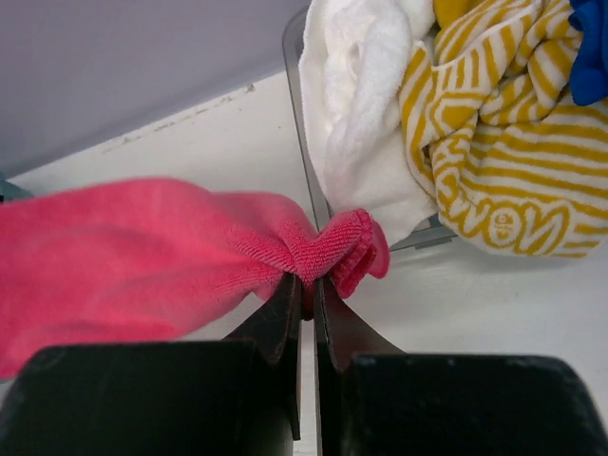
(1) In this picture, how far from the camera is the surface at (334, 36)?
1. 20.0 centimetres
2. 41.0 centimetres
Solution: 2. 41.0 centimetres
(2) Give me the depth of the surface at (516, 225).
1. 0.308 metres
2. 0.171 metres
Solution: 1. 0.308 metres
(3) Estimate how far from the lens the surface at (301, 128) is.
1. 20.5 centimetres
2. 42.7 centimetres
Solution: 2. 42.7 centimetres
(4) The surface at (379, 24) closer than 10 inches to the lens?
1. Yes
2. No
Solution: 2. No
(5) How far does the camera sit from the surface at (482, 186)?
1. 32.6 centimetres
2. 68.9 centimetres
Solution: 1. 32.6 centimetres
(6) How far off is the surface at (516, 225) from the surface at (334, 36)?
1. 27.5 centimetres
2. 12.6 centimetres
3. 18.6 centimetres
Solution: 1. 27.5 centimetres
